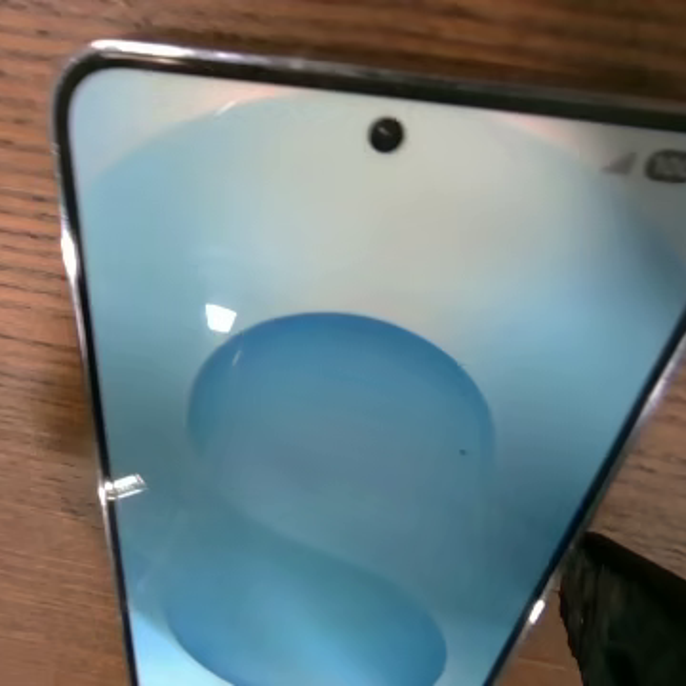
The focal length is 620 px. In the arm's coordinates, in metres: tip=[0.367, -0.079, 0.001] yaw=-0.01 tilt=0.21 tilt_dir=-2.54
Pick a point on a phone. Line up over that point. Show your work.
Phone: at (399, 260)
Spot straight below the gripper: (276, 530)
Offset right in the picture ≈ 0.015 m
Offset up in the picture ≈ 0.048 m
Picture right, in the arm's axes = (cos(yaw), sin(yaw)) = (cos(-0.01), sin(-0.01)) = (1.000, -0.010)
Picture up, in the arm's axes = (-sin(yaw), cos(yaw)) = (0.010, 1.000)
Move = offset right × picture right + offset up × picture up = 0.015 × (1.000, -0.010) + 0.048 × (0.010, 1.000) = (0.015, 0.048) m
New position = tip + move = (0.367, -0.079) + (0.015, 0.048) = (0.382, -0.031) m
Length of the move = √(0.015² + 0.048²) = 0.050 m
Lined up before the move (within 0.02 m)? 0.050 ≥ 0.02, so no
